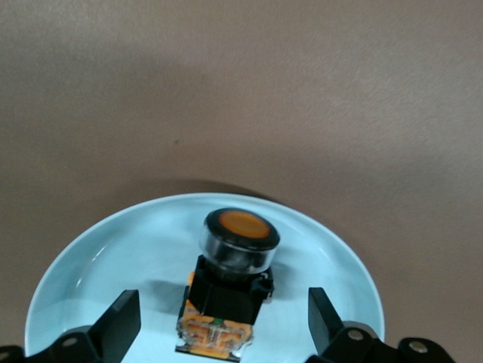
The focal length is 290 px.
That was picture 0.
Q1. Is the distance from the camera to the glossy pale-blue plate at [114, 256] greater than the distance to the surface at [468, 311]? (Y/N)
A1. N

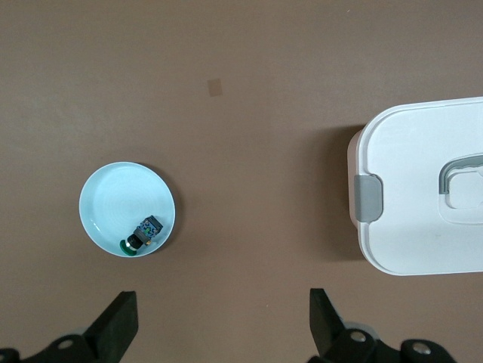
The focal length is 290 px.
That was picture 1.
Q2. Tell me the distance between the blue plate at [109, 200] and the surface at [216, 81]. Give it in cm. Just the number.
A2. 31

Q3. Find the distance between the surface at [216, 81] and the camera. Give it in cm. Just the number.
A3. 53

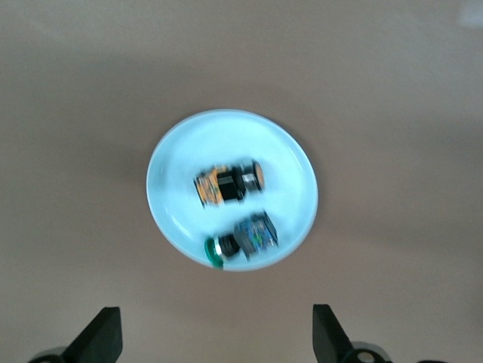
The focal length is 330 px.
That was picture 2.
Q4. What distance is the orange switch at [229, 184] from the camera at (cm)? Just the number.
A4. 33

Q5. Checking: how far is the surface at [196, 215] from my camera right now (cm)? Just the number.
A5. 38

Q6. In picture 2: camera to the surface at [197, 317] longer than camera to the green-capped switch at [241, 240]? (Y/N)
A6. Y

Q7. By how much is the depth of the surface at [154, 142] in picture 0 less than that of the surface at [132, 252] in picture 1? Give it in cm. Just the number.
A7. 41

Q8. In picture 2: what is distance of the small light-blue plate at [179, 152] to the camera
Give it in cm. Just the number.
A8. 36

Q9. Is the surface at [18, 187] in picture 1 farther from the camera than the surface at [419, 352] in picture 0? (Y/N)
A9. Y

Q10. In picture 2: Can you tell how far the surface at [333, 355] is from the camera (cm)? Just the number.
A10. 11

